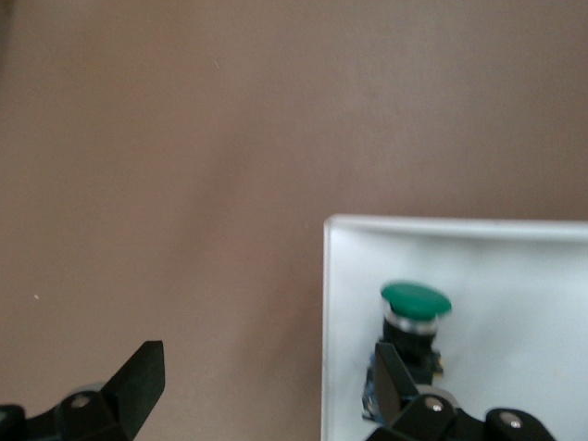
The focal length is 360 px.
Prompt: Camera-to-spot at pixel (x=198, y=209) range? [centimetres]
Response: Around 34.1 centimetres.

Prompt: Need depth of the button from the camera. [centimetres]
Answer 'null' if you can't see it.
Response: 20.5 centimetres or so.

